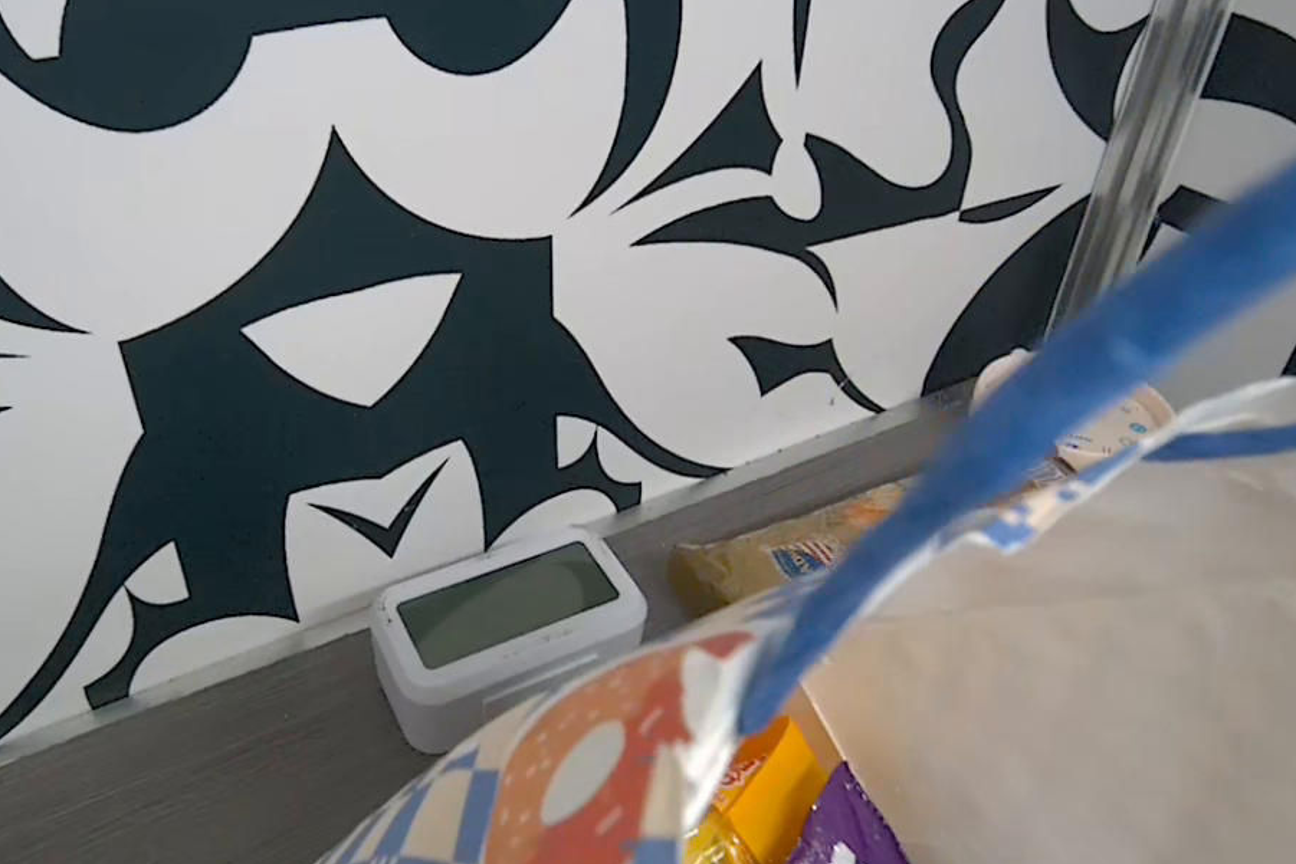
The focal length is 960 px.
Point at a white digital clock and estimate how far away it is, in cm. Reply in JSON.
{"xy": [507, 618], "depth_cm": 49.4}
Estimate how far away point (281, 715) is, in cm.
50.8
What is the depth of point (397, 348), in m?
0.532
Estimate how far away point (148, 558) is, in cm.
51.9
